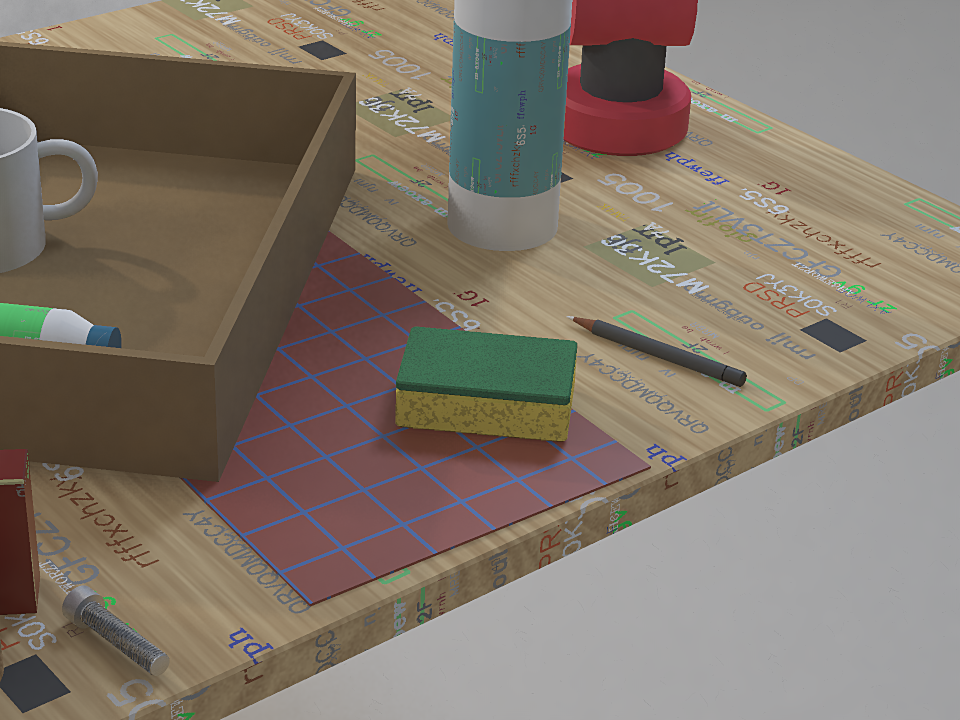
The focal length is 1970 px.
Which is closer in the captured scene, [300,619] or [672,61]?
[300,619]

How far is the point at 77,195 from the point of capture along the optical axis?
1.293 meters

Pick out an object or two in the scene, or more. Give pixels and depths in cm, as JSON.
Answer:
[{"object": "bolt", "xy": [112, 629], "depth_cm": 95.0}, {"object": "mug", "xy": [26, 188], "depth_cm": 125.3}]

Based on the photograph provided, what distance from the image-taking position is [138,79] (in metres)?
1.397

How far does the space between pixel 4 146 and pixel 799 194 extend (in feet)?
1.823

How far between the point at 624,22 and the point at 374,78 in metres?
0.241

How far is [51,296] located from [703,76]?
8.304 feet

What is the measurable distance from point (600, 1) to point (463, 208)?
0.658 feet

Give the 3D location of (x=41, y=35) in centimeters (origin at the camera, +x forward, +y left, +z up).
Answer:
(161.6, 36.0, 26.6)

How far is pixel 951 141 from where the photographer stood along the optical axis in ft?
11.232

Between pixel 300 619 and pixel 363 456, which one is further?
pixel 363 456

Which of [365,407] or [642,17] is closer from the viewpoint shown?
[365,407]

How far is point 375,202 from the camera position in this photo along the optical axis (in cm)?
137.9

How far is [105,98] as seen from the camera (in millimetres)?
1408

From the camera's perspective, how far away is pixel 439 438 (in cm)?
112.4

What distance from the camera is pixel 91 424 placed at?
107.0cm

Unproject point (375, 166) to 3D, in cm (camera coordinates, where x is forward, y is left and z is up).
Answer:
(142.9, 7.6, 14.0)

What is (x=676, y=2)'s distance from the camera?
141.0 cm
